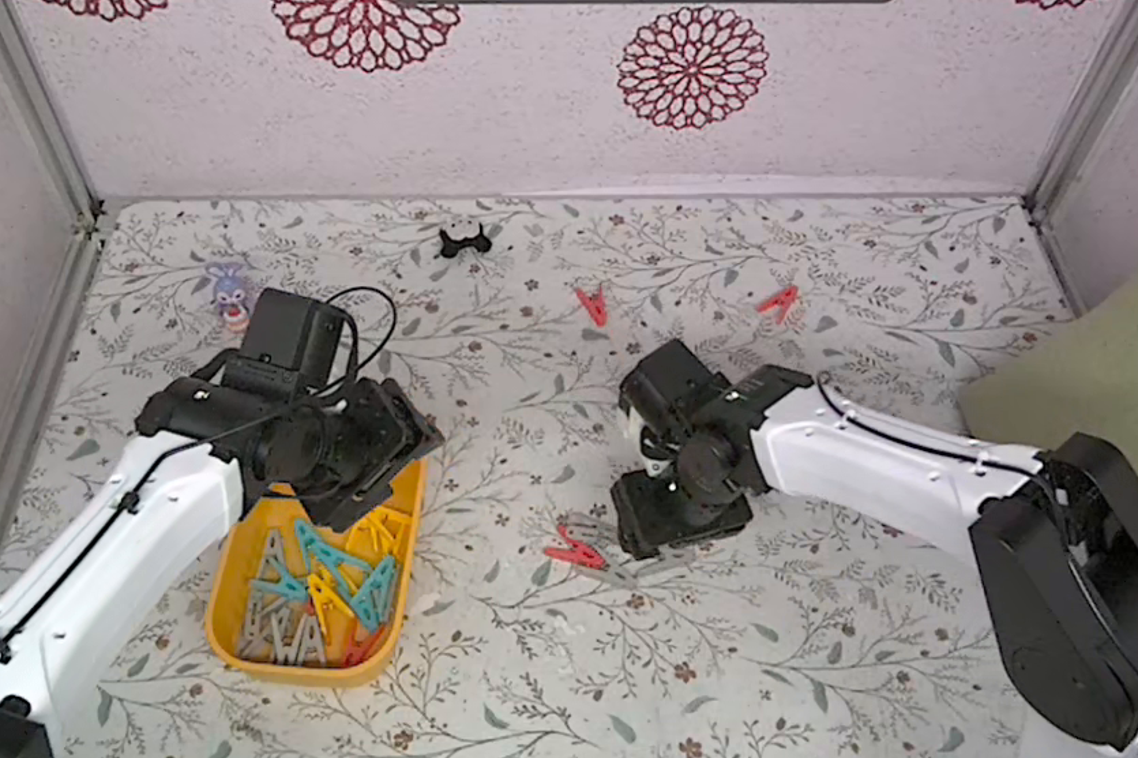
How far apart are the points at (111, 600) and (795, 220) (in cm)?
94.7
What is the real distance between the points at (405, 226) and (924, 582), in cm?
68.4
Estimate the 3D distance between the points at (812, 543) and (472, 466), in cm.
33.5
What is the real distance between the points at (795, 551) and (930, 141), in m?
0.564
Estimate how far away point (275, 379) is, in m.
0.652
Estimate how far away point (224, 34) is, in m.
1.103
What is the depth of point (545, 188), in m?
1.274
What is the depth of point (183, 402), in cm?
60.0
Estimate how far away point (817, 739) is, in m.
0.847
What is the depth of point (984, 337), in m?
1.115
